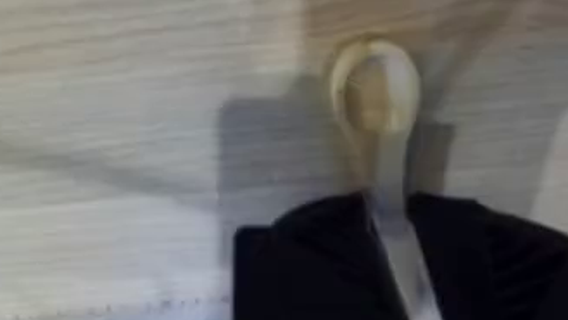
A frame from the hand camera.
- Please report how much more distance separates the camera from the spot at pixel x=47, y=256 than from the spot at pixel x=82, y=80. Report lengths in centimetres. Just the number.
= 3.0
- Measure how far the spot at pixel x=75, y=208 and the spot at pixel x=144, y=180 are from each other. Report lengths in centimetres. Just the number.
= 2.4
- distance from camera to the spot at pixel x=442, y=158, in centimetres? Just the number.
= 20.5
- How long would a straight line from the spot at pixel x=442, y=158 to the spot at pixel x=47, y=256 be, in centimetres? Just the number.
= 13.3
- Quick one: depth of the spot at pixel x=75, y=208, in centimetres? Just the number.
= 19.6
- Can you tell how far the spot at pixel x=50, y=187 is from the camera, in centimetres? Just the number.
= 19.1
